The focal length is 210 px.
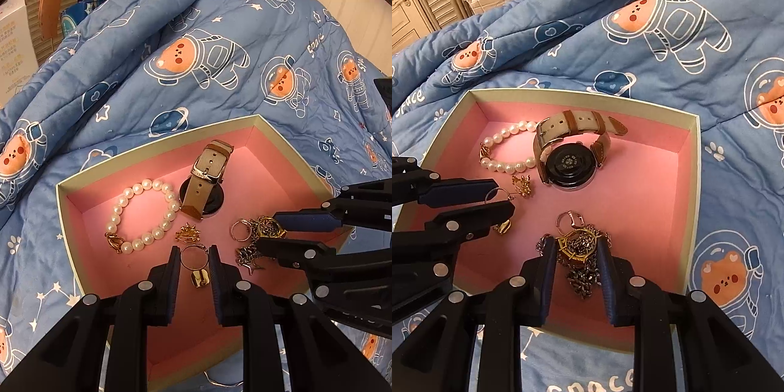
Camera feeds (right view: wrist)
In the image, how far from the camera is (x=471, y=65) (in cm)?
18.1

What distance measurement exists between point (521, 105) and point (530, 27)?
9.9 centimetres

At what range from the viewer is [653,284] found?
7.9 cm

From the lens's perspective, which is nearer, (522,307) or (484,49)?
(522,307)

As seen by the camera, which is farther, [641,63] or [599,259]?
[641,63]

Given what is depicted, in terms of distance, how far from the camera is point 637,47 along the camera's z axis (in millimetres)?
141

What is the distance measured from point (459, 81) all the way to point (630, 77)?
0.685 feet

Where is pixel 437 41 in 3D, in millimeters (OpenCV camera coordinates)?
(-199, -207, 156)

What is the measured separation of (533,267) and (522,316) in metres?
0.029

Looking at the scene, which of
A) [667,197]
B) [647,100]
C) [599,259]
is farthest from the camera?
[647,100]

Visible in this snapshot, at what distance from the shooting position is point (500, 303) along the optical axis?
0.210 ft

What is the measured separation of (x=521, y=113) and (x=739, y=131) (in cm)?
20.3

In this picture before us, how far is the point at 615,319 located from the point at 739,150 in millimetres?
174

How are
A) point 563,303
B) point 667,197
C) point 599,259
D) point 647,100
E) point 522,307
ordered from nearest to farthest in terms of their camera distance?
point 522,307, point 599,259, point 563,303, point 667,197, point 647,100

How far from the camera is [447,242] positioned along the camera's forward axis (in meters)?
0.079

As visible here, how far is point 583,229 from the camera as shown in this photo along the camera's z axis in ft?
0.466

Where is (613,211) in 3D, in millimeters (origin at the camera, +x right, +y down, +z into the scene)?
(19, 12, 151)

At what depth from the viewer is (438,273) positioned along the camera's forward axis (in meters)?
0.065

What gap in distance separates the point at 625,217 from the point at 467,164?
156 millimetres

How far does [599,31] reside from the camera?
14.7 cm

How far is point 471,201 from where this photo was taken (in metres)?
0.131

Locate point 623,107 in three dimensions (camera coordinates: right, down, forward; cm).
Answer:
(2.6, -6.3, 13.6)

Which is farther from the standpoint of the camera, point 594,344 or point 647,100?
point 647,100
